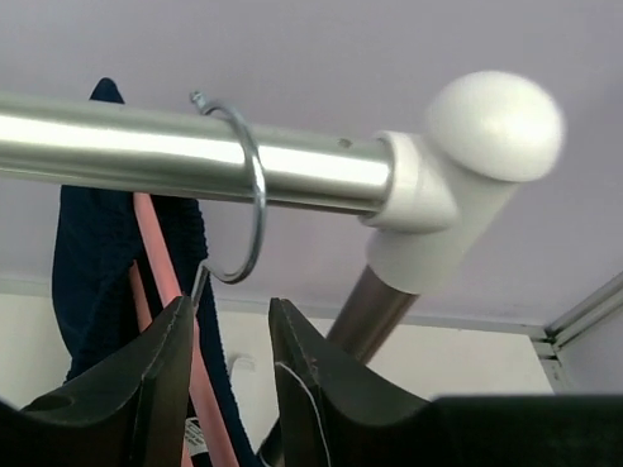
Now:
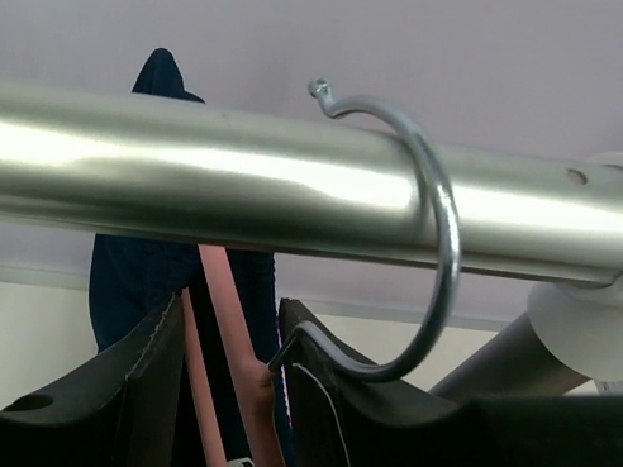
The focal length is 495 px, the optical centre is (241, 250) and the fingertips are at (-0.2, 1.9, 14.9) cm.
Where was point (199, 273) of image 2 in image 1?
[142, 254]
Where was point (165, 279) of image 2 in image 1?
[115, 260]
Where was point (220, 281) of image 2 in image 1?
[159, 260]
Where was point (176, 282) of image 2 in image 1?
[124, 261]
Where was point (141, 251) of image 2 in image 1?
[95, 243]
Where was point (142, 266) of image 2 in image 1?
[97, 256]
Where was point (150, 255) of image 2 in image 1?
[103, 245]
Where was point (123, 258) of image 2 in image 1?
[81, 251]
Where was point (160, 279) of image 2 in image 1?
[111, 262]
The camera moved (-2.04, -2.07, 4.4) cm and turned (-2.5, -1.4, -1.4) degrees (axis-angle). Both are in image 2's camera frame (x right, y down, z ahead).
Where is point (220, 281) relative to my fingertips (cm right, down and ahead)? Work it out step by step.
In image 1: (159, 260)
Lens distortion: small
Corrected for the turn = (159, 260) rotated by (2.5, 1.4, 1.4) degrees = (171, 237)
Shift in x = 171 - 220 = -49 px
Pixels from centre = 171 - 241 = -70 px
Depth = (focal length · move right - pixels from centre · move ahead) / shift = (495 · (-2.04) - (-70) · 4.4) / (-49) = (-1009.8 - (-308)) / (-49) = -701.8 / (-49) = 14.3 cm
Right of the camera = (x - centre x) · depth / focal length = (220 - 241) · 14.3 / 495 = -0.6 cm
Down from the camera = (y - centre y) · depth / focal length = (281 - 250) · 14.3 / 495 = 0.9 cm
Offset = (right, down, depth) - fingertips = (-0.6, 0.9, 14.3) - (-0.2, 1.9, 14.9) = (-0.4, -1.0, -0.6) cm
Between the fingers? maybe
